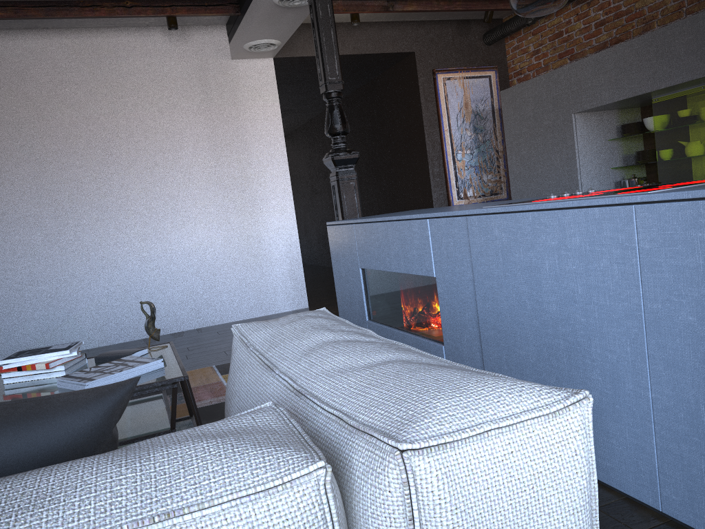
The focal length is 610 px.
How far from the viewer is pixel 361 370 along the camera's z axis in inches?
36.3

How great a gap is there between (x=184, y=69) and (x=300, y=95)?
2.46 meters

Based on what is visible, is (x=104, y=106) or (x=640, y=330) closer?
(x=640, y=330)

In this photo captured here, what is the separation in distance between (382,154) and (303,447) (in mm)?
6977

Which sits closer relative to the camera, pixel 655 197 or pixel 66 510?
pixel 66 510

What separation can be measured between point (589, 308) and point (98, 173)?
4694mm

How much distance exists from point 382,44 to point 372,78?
116 cm

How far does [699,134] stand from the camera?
167 inches

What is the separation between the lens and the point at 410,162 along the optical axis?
6.79 m

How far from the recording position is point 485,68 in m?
6.54

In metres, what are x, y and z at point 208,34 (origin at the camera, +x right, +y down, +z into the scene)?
(-1.32, -2.14, 5.58)

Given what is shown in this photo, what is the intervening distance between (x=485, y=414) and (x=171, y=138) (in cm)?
530

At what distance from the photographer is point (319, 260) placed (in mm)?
10617

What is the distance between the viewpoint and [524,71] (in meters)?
6.44

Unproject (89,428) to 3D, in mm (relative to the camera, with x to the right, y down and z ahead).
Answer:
(-367, 222, 851)

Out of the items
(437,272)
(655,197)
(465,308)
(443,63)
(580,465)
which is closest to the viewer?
(580,465)

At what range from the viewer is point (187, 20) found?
5.36 metres

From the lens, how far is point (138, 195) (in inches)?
214

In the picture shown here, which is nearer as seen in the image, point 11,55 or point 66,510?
point 66,510

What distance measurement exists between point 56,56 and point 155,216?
154 centimetres

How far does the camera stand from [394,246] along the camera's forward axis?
2903mm

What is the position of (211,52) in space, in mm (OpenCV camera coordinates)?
(-1295, -1981, 5590)

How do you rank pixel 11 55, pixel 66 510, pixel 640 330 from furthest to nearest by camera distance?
pixel 11 55 → pixel 640 330 → pixel 66 510
